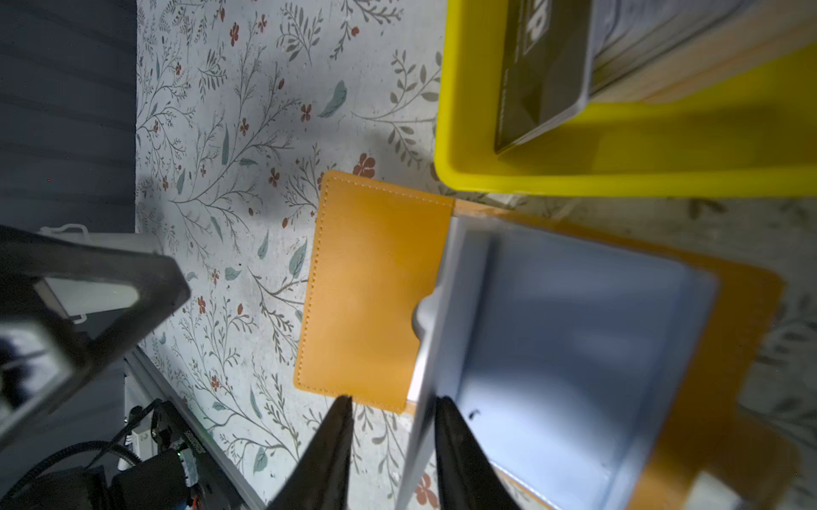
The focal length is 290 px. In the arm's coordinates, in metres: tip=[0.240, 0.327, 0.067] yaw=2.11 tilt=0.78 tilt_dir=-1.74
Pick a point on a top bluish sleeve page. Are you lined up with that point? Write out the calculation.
Top bluish sleeve page: at (552, 330)
Spot straight below the gripper: (459, 361)
Error right in the image ≈ 0.042 m
Error up in the image ≈ 0.021 m
Image right, in the arm's axes = (cos(yaw), sin(yaw)) = (cos(2.11), sin(2.11)) = (-0.513, 0.858)
Image up, in the arm's axes = (-sin(yaw), cos(yaw)) = (-0.858, -0.513)
Move = error right × image right + error up × image up = 0.042 × (-0.513, 0.858) + 0.021 × (-0.858, -0.513) = (-0.040, 0.025) m
Goal = tip + move = (0.240, 0.327) + (-0.040, 0.025) = (0.200, 0.352) m
Distance to move = √((-0.040)² + 0.025²) = 0.047 m
Lined up (within 0.02 m)? 0.047 ≥ 0.02, so no
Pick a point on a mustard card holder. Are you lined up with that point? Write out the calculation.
Mustard card holder: at (371, 287)
Spot straight below the gripper: (459, 361)
Error right in the image ≈ -0.028 m
Error up in the image ≈ 0.034 m
Image right, in the arm's axes = (cos(yaw), sin(yaw)) = (cos(2.11), sin(2.11)) = (-0.513, 0.858)
Image up, in the arm's axes = (-sin(yaw), cos(yaw)) = (-0.858, -0.513)
Move = error right × image right + error up × image up = -0.028 × (-0.513, 0.858) + 0.034 × (-0.858, -0.513) = (-0.015, -0.041) m
Goal = tip + move = (0.240, 0.327) + (-0.015, -0.041) = (0.225, 0.286) m
Distance to move = √((-0.015)² + (-0.041)²) = 0.044 m
Lined up (within 0.02 m)? 0.044 ≥ 0.02, so no
